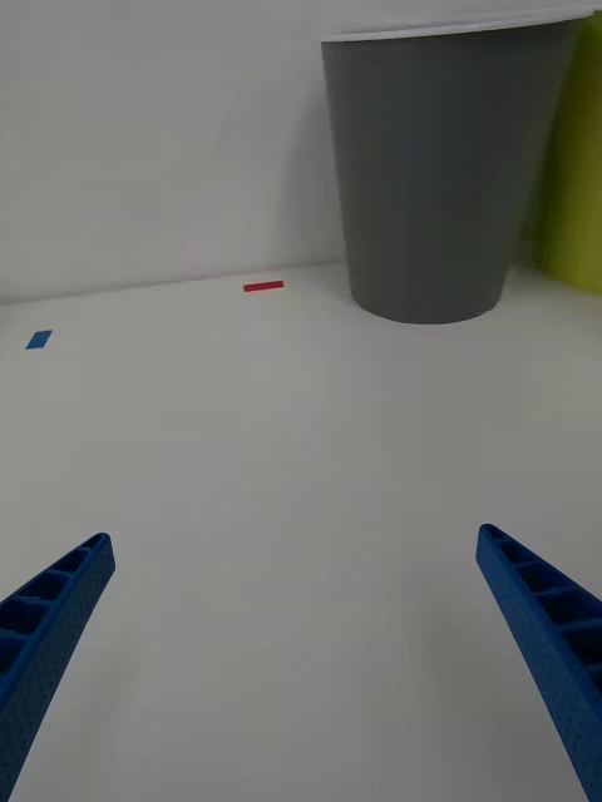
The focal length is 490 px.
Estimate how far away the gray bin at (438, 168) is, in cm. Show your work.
Physical size ≈ 23.4 cm
Opposite edges: (451, 35), (475, 315)
Size in pixels = √((475 − 451)² + (315 − 35)²) = 281 px
Depth = focal length × physical size / size in pixels = 490 × 23.4 / 281 = 40.8 cm
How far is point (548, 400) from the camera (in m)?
0.374
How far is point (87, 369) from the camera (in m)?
0.452
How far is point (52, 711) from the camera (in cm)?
22.2
